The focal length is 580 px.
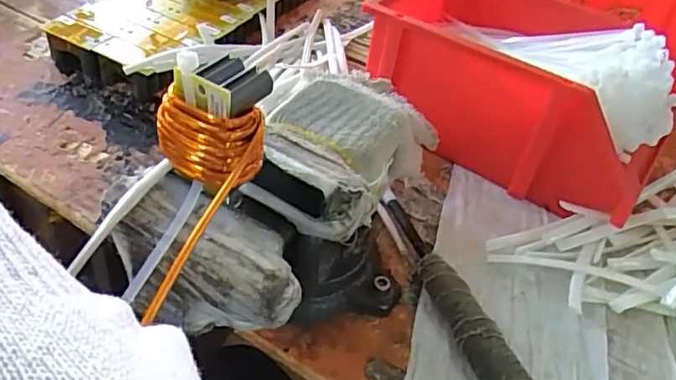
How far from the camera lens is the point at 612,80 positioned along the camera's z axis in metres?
0.446

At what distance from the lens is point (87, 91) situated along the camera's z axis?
1.745 feet

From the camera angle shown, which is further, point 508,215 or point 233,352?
point 233,352

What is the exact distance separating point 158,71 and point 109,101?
58mm

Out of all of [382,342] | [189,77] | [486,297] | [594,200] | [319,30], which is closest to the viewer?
[189,77]

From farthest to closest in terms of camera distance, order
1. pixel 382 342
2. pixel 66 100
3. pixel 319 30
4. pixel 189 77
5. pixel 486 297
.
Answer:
pixel 319 30 → pixel 66 100 → pixel 486 297 → pixel 382 342 → pixel 189 77

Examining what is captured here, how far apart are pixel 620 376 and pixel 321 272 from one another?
7.87 inches

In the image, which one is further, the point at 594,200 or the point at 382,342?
the point at 594,200

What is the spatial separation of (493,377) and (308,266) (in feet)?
0.404

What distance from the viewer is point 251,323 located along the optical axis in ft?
0.875

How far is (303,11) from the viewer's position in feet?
2.363

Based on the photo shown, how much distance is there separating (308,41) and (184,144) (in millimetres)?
392

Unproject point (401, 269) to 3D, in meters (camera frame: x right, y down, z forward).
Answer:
(0.045, 0.057, 0.431)

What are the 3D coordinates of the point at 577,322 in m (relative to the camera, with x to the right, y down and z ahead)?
(0.160, 0.089, 0.415)

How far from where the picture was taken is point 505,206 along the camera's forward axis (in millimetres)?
491

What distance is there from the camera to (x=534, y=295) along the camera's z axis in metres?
0.431

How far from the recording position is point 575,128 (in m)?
0.444

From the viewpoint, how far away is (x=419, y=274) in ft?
1.394

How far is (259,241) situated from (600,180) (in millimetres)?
307

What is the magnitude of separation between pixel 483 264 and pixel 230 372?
0.819 ft

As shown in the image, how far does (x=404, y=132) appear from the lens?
0.375m

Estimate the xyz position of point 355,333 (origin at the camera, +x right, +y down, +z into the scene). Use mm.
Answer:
(10, 93, 389)

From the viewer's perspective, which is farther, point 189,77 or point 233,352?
point 233,352
